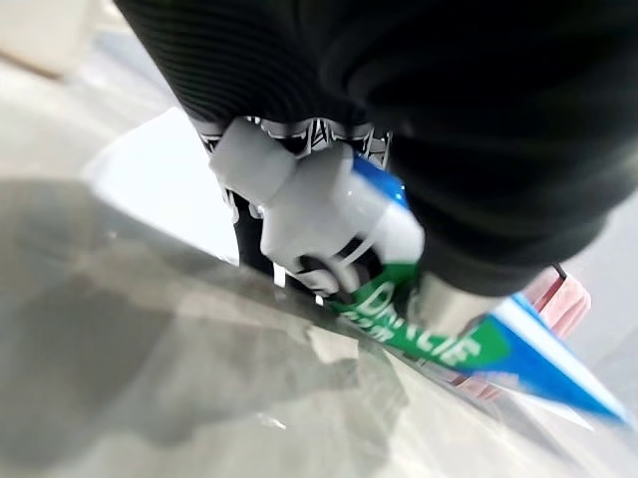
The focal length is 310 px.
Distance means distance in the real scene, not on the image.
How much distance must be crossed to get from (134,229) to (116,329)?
6.2 cm

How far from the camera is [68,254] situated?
9.6cm

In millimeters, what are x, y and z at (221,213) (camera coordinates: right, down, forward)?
(-54, -23, 161)

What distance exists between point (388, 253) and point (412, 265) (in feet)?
0.040

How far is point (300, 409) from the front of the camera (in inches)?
4.58

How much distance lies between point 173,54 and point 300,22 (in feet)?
0.098

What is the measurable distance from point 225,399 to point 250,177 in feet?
0.242

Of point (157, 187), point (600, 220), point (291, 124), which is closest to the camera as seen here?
point (600, 220)

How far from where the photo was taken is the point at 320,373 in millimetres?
137

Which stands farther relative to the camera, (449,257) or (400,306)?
(400,306)

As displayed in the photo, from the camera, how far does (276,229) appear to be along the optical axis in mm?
112

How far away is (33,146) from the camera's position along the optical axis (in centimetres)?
14.3

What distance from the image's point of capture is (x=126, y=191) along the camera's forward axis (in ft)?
0.411

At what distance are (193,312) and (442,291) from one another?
3.53 inches

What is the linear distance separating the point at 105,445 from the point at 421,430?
12.8cm

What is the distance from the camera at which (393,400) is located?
0.153 m

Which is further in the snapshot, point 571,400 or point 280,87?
point 571,400

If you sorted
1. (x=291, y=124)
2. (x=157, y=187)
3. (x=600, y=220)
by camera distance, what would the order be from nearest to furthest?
(x=600, y=220) → (x=291, y=124) → (x=157, y=187)

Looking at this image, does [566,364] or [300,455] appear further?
[566,364]

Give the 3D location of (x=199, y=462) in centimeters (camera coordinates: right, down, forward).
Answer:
(-3.3, 5.4, 8.3)

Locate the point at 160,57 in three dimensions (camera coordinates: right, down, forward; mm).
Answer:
(-34, -41, 65)

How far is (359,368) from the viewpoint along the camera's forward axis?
0.154 metres

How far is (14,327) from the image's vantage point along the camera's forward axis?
0.064m
